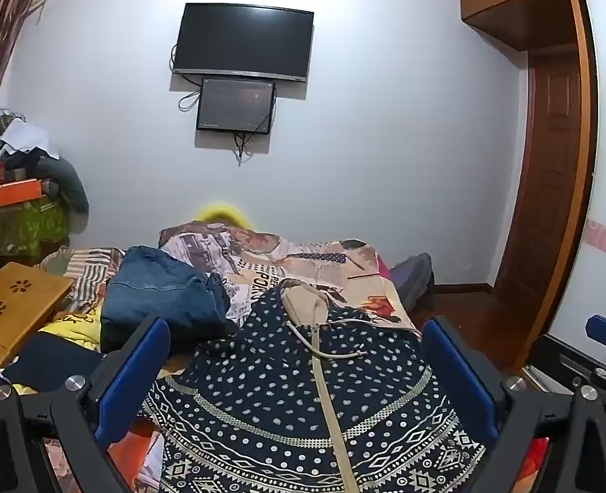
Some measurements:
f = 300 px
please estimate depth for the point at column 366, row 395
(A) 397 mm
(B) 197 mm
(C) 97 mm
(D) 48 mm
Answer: A
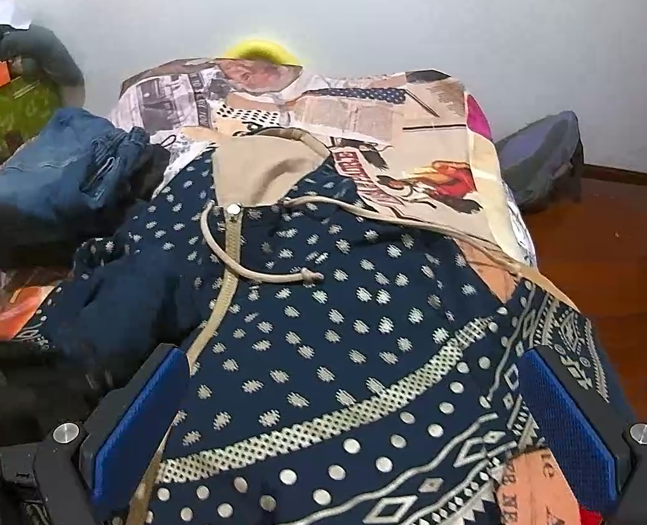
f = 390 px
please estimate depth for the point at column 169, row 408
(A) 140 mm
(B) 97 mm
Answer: B
